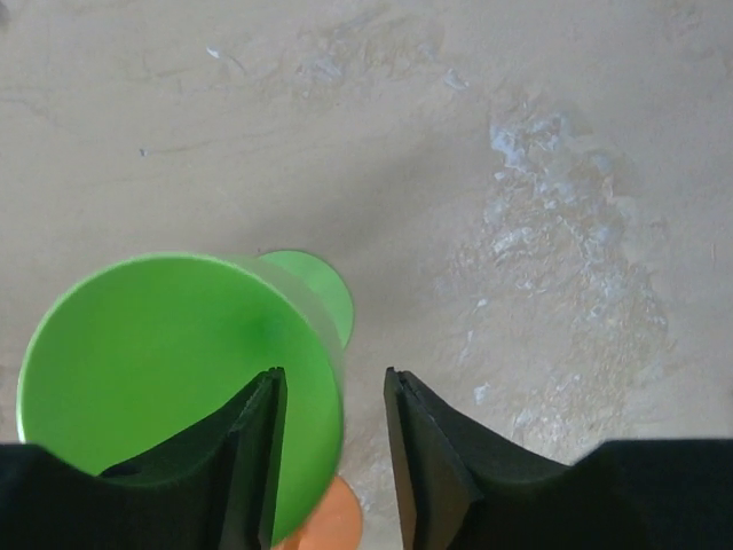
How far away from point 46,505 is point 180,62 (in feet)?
0.967

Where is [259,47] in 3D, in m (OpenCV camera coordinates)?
(-0.061, -0.128, 0.279)

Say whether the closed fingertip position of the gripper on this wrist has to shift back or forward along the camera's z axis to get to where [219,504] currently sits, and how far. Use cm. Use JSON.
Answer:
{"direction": "back", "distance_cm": 7.9}

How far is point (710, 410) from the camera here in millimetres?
280

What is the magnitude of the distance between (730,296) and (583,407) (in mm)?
99

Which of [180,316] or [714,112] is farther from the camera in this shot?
[714,112]

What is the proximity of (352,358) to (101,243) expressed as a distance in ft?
0.535

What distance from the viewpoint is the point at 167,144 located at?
0.928 ft

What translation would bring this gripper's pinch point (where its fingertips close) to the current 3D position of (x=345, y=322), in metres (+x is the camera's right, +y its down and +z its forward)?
(-0.004, -0.001, 0.134)

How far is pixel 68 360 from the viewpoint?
0.133 m

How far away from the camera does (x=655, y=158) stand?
27.5 centimetres

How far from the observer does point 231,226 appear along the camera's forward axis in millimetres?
285

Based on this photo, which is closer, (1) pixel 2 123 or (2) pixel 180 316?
(2) pixel 180 316

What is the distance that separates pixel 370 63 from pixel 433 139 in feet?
0.179

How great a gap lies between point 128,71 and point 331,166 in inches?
5.15

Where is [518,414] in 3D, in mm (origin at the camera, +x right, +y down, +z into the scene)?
(86, 79, 284)

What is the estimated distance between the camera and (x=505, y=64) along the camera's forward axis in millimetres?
275

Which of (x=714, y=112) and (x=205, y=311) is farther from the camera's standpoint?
(x=714, y=112)

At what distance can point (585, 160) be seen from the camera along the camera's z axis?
0.276 metres

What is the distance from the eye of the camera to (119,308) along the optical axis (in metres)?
0.137

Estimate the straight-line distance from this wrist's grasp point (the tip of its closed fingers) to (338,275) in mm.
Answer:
138

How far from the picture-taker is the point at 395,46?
27.6 centimetres

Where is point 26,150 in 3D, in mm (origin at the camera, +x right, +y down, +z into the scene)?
(-203, -74, 286)

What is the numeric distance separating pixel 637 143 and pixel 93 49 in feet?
1.021

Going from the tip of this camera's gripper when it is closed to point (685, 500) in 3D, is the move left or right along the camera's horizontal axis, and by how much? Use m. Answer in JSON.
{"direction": "right", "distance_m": 0.029}
